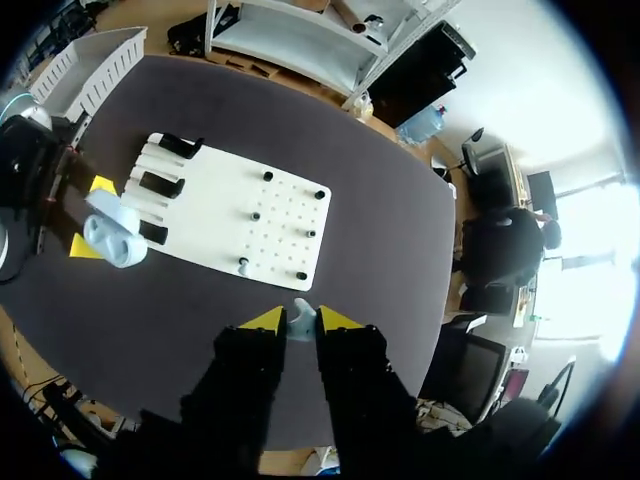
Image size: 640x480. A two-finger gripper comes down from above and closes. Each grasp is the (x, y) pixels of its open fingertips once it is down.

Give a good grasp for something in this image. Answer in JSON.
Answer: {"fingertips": [[159, 204], [171, 174]]}

